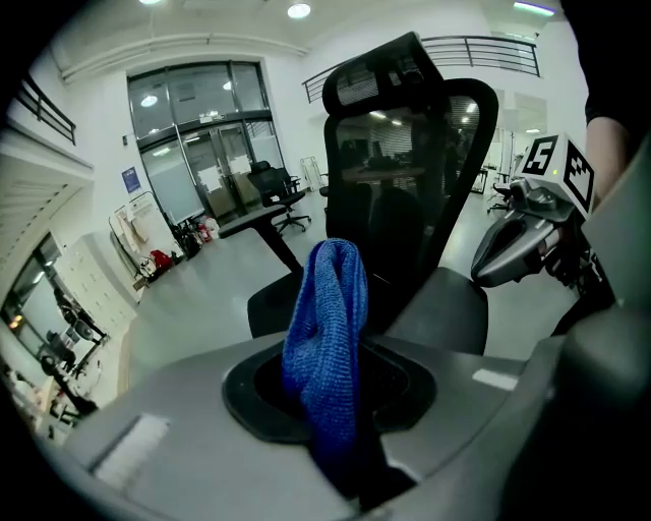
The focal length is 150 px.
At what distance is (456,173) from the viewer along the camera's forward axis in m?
0.231

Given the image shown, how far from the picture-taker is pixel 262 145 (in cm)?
356.3

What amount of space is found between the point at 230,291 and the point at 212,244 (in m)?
1.930

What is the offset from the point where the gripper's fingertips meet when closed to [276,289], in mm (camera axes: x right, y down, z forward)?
(-207, 76, 460)

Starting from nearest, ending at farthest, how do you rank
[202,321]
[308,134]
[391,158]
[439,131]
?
[439,131]
[391,158]
[202,321]
[308,134]

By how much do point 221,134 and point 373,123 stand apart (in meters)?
4.376

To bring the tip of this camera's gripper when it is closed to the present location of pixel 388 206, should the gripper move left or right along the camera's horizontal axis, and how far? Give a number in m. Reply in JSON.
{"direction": "right", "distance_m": 0.151}

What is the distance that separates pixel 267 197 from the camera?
2.052 m

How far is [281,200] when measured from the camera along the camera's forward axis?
2119 mm

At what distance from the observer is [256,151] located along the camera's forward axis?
3.488 m

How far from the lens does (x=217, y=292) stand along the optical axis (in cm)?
150.8

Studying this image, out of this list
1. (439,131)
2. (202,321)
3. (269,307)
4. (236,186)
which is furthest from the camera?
(236,186)

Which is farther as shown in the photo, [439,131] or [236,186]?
[236,186]

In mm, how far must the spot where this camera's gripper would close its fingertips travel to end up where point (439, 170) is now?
358

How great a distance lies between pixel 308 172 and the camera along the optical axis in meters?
4.551

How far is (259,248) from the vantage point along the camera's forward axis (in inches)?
82.47

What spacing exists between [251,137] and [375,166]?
464.8 centimetres

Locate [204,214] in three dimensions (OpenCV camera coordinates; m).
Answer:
(-2.916, -0.999, 3.014)

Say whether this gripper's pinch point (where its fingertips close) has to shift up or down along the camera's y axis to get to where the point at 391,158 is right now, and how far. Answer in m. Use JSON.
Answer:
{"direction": "up", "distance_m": 0.302}

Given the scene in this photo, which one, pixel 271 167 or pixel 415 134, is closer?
pixel 415 134

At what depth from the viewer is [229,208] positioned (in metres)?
3.432

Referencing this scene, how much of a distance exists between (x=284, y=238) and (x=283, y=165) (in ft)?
10.932

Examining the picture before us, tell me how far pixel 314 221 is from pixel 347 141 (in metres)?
2.104

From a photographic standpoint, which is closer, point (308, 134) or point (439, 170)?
point (439, 170)

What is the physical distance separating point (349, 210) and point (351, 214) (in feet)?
0.052

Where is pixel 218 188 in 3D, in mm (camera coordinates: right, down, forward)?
(-2644, -1631, 3074)

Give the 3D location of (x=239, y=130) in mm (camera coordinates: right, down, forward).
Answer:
(-2246, -3202, 2937)
